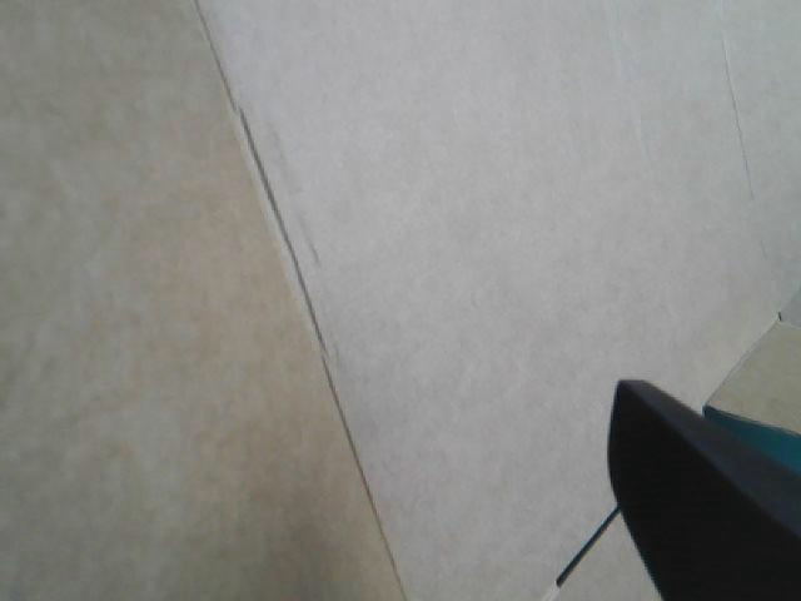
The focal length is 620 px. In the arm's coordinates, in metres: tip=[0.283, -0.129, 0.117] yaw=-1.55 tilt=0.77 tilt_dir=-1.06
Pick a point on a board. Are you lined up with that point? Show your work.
Board: at (476, 226)
Where the gripper would land if it went straight down: (280, 394)
Offset right in the picture: about 0.076 m
Offset up in the picture: about 0.043 m
Picture right, in the arm's axes = (cos(yaw), sin(yaw)) = (cos(-1.55), sin(-1.55)) = (0.021, -1.000)
Picture up, in the arm's axes = (-sin(yaw), cos(yaw)) = (1.000, 0.021)
Move = offset right * picture right + offset up * picture up = 0.076 * (0.021, -1.000) + 0.043 * (1.000, 0.021) = (0.045, -0.075) m
Target = tip + move = (0.283, -0.129) + (0.045, -0.075) = (0.328, -0.204) m
Length of the move = sqrt(0.045^2 + (-0.075)^2) = 0.087 m
Lined up (within 0.02 m)? 0.087 >= 0.02, so no
